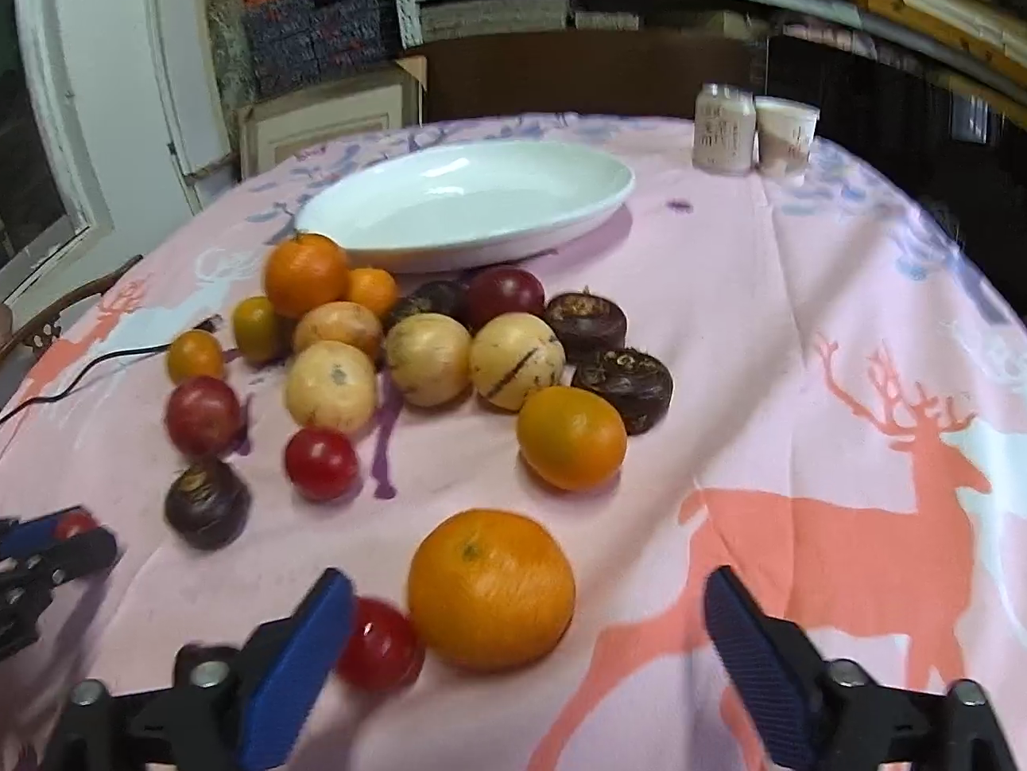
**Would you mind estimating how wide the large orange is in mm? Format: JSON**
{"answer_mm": 46}

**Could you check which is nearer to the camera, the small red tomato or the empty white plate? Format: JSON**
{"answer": "small red tomato"}

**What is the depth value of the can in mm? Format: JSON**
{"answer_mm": 390}

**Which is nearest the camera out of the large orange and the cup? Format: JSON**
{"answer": "large orange"}

